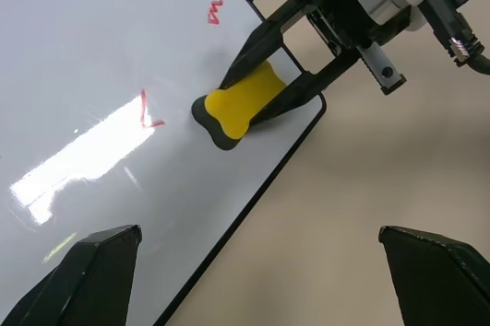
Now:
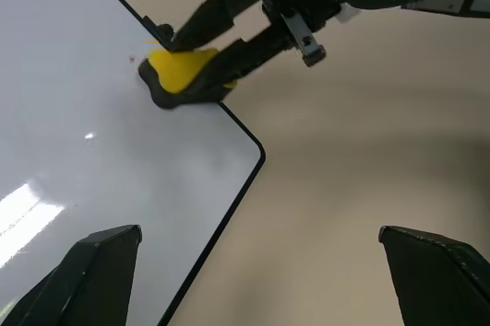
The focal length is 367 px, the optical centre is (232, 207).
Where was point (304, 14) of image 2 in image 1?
moved
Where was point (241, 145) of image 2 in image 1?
hidden
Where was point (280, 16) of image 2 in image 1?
moved
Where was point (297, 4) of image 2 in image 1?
moved
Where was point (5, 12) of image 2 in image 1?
out of view
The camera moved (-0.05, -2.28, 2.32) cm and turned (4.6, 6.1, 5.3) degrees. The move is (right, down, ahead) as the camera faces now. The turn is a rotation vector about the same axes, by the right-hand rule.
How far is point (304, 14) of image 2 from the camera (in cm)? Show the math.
In image 1: it moved, so can't triangulate
Depth by eye ~ 20.8 cm
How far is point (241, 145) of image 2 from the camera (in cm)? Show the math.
In image 1: hidden, so can't triangulate
Depth by eye ~ 26.8 cm
